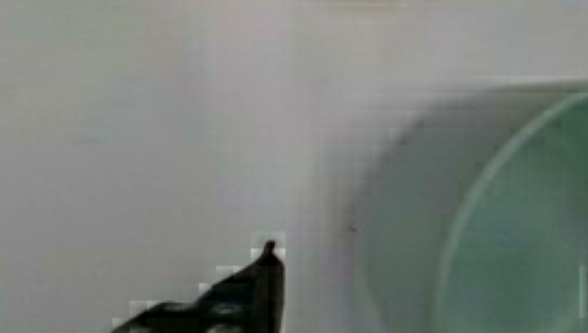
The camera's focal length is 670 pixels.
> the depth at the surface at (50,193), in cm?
23.1 cm
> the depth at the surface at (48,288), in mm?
232 mm
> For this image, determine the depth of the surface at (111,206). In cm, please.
22.9 cm
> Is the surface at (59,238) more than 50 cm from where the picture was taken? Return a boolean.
false
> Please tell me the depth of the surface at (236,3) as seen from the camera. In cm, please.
22.2 cm
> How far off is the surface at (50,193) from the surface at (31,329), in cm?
4.8 cm
